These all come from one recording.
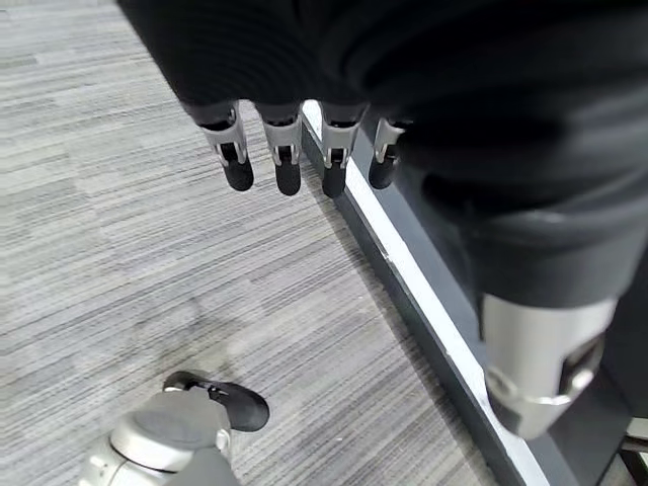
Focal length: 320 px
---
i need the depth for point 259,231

about 0.667 m

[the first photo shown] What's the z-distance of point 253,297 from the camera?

about 0.620 m

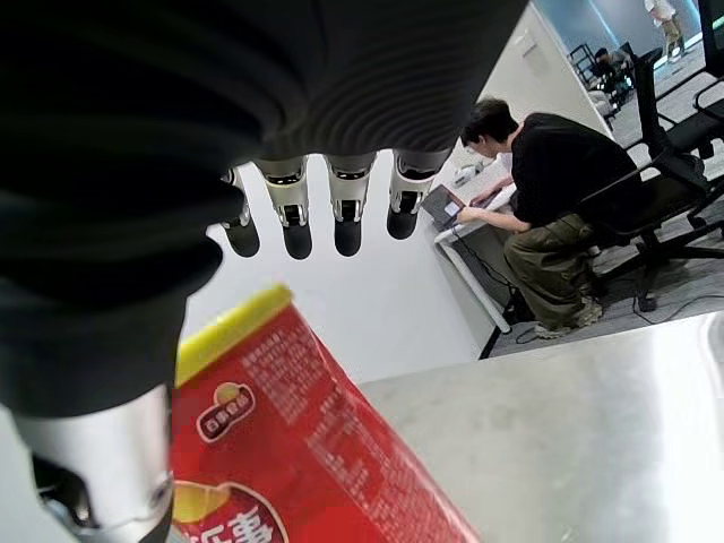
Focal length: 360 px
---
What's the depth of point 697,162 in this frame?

about 1.154 m

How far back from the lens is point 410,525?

about 0.130 m

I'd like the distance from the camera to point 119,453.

about 0.061 m

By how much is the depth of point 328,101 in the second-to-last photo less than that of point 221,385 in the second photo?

0.025 m

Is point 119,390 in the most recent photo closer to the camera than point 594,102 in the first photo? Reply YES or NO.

NO

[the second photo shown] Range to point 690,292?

about 1.262 m

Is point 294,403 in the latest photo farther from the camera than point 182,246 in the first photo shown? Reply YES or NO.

NO

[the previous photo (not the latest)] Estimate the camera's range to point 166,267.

about 0.584 m

